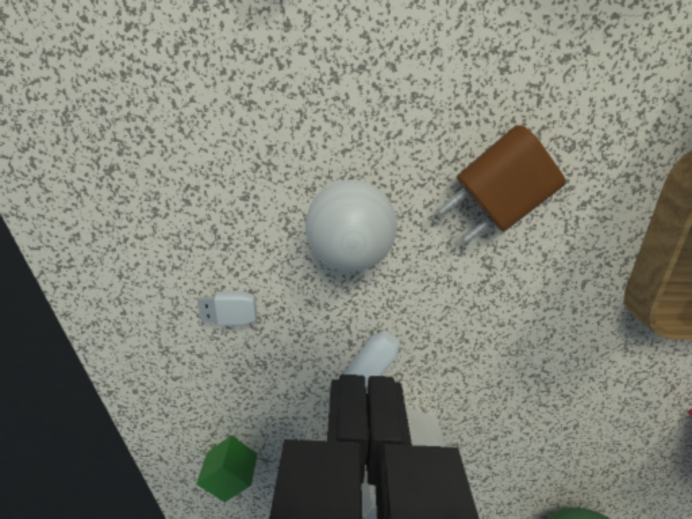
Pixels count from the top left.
### Quick one: depth of the surface at (56, 269)? No need to be exact.
8 in.

### Based on this photo, what's the distance between the block at (227, 469) and the ball at (350, 226)? No need to be exact.
7 in.

### How far away from the viewer does the surface at (154, 443) sit? No need to be exact.
10 in.

### I'm checking: the ball at (350, 226) further than 10 in from the camera? Return a boolean.
False

